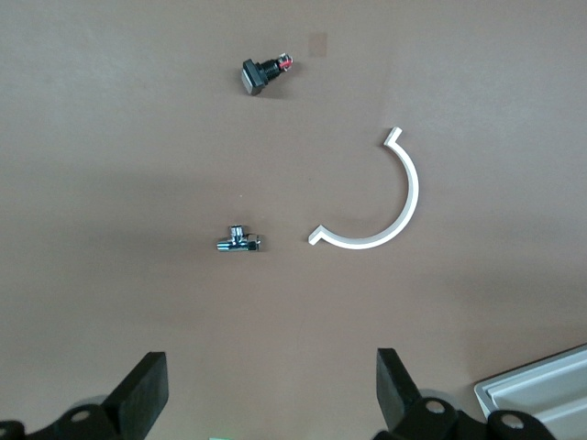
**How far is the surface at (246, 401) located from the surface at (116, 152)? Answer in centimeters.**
Around 44.0 centimeters.

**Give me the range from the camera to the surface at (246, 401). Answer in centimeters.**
Around 58.8 centimeters.

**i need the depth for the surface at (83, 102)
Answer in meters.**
Around 0.476 meters.

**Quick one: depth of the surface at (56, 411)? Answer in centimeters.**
Around 60.0 centimeters.

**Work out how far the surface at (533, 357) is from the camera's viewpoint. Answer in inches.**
Around 21.9 inches.

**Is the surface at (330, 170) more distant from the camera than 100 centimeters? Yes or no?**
No.

